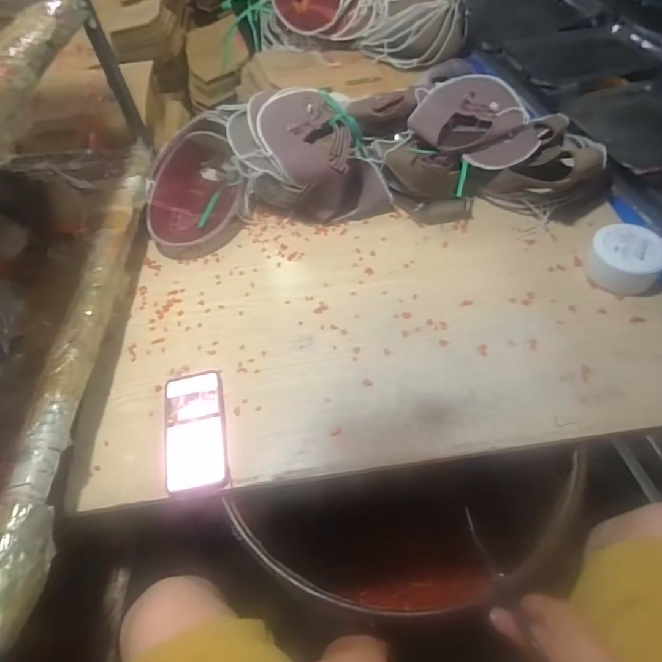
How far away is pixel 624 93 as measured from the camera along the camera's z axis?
1175 millimetres

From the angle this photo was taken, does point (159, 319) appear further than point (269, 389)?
Yes

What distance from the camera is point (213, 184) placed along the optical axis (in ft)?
3.017

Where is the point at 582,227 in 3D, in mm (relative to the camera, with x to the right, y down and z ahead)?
(430, -176, 818)

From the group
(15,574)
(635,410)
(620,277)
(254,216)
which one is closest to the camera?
(15,574)

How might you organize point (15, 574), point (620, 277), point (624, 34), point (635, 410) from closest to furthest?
point (15, 574) < point (635, 410) < point (620, 277) < point (624, 34)

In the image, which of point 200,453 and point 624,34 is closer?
point 200,453

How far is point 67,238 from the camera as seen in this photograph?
0.745m

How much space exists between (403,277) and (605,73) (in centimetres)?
78.0

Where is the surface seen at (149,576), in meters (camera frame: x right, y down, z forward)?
(-0.299, 0.403, 0.787)

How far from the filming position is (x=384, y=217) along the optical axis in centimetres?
85.7

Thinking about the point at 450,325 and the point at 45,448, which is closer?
the point at 45,448

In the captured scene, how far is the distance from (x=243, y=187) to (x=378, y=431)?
1.595 ft

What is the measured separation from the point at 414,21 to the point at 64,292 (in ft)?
2.970

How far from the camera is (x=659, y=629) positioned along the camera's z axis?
0.449 meters

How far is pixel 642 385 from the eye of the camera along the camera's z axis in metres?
0.651

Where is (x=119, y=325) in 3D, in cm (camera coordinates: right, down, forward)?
(-33.7, -0.9, 76.2)

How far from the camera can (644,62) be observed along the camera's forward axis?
1043mm

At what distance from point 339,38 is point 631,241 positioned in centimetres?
75.9

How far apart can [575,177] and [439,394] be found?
41.2 centimetres

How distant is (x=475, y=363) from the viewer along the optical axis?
2.205 ft

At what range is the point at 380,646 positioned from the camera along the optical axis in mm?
529

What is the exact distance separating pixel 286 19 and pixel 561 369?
3.105 feet
